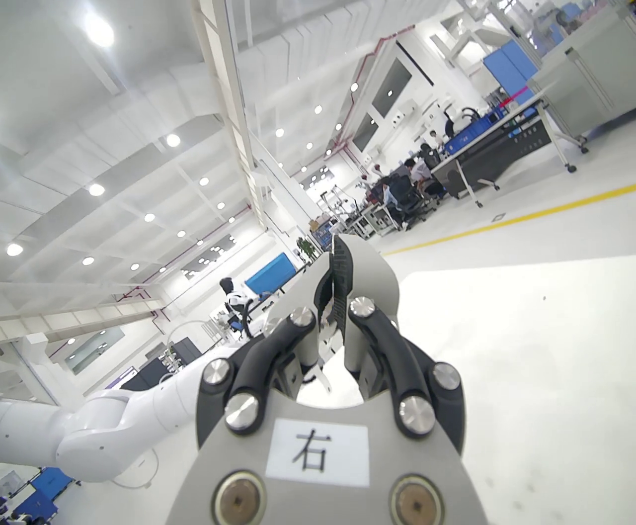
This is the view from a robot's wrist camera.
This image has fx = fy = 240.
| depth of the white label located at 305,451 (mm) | 50 |
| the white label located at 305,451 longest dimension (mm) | 22 |
